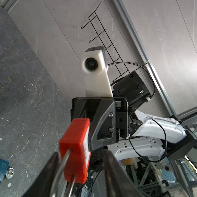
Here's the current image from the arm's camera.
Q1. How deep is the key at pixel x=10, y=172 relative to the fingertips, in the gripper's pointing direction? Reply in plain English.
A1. Close to 10.0 cm.

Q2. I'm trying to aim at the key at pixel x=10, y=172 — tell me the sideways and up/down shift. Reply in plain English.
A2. About 16.7 cm to the left and 18.0 cm down.

